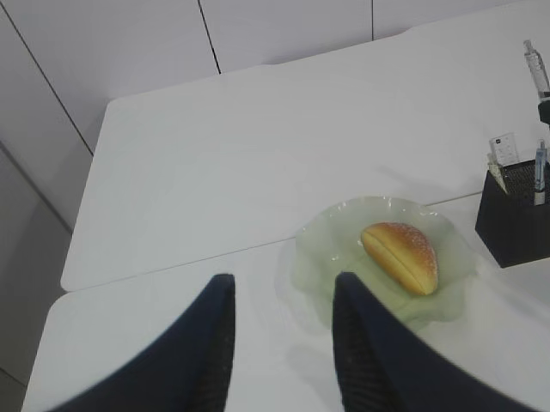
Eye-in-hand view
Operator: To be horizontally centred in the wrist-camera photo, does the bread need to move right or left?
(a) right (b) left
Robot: (b)
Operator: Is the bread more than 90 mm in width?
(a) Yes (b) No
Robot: (b)
